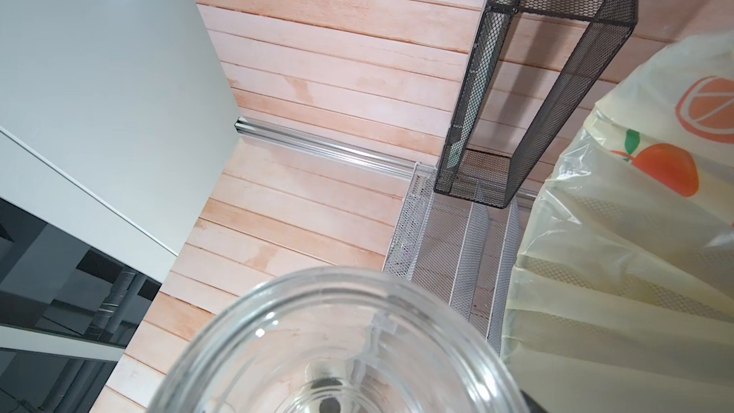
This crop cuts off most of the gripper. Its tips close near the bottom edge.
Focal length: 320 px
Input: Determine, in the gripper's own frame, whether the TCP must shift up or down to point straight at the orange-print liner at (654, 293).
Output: Down.
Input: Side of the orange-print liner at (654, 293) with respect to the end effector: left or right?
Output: Right.
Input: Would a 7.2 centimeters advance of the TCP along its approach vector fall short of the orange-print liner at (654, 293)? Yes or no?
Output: Yes.
